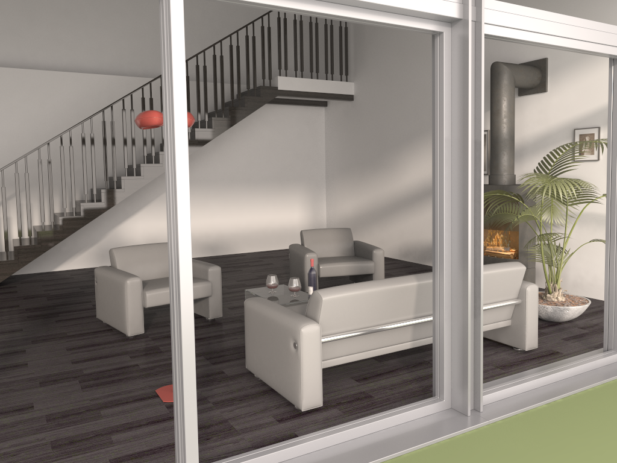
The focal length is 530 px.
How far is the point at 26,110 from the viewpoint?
781cm

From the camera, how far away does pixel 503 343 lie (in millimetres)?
4228

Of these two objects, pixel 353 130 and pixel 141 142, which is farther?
pixel 353 130

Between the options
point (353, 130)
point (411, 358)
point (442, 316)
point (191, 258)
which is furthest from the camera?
point (353, 130)

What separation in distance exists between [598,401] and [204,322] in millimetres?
3337

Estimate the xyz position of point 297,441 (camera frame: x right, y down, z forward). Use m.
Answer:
(-0.06, 1.14, 2.64)

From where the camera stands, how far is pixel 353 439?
2773 millimetres

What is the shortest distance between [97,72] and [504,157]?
6900mm

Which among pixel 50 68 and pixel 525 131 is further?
pixel 50 68

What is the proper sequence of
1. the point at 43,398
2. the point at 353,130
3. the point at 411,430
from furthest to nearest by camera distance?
the point at 353,130 > the point at 43,398 > the point at 411,430

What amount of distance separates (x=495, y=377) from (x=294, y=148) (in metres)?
7.00

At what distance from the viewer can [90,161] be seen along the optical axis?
27.2ft

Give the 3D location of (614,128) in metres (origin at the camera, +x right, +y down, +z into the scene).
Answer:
(2.19, -0.59, 3.82)

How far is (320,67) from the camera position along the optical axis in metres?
10.4

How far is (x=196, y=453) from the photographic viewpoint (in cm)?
227

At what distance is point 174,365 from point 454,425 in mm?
1575

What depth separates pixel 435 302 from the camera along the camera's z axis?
3.11 metres

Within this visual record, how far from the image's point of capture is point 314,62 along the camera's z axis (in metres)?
10.6

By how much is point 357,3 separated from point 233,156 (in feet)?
23.1

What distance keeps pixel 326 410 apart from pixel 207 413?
27.7 inches

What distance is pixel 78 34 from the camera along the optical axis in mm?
9015

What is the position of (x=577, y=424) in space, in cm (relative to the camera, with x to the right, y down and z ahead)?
(148, 117, 294)
